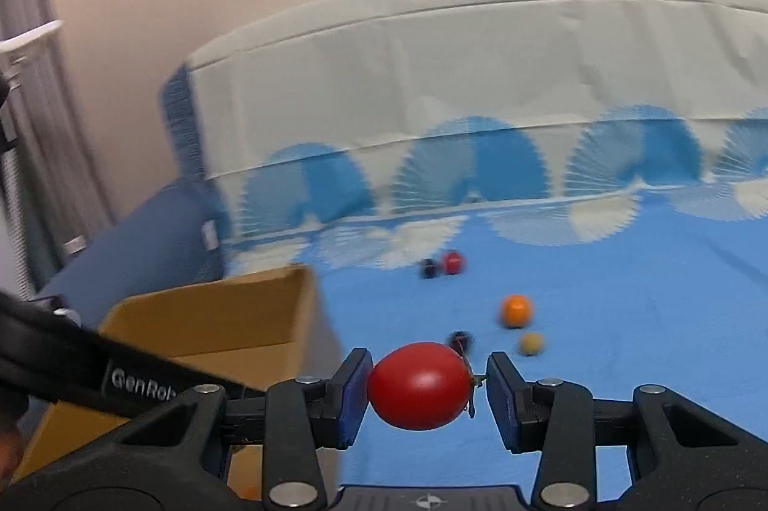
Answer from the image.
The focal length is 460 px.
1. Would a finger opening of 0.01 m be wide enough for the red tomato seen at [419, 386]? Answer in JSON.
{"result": false}
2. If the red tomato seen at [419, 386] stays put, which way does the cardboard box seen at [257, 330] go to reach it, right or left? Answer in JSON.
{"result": "right"}
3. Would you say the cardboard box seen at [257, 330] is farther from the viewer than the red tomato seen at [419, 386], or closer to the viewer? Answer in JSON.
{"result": "farther"}
